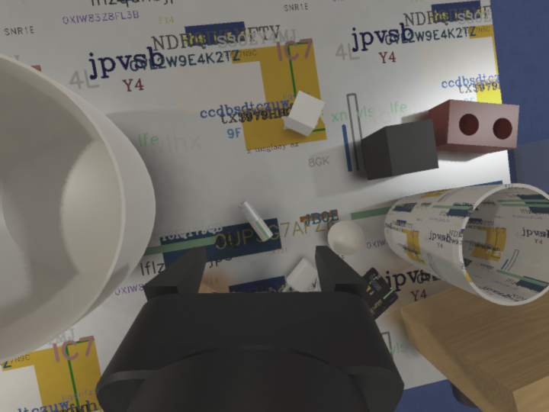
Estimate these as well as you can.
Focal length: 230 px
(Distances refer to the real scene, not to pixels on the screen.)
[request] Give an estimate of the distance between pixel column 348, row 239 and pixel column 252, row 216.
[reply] roughly 107 mm
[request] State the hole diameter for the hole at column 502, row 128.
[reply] roughly 25 mm
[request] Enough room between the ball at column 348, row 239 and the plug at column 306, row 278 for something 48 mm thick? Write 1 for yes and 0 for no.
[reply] 0
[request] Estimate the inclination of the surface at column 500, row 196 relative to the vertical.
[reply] roughly 1 deg
